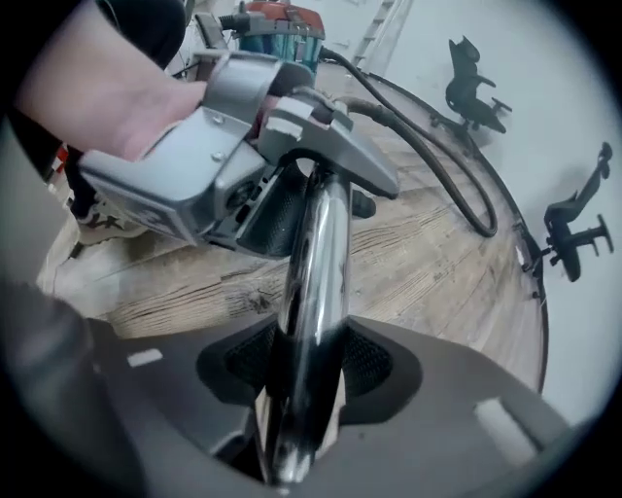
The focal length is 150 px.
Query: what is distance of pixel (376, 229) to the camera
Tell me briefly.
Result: I'd estimate 34.1 cm.
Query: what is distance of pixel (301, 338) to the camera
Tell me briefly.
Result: I'd estimate 6.7 cm.
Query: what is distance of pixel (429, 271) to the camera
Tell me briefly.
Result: I'd estimate 31.4 cm.
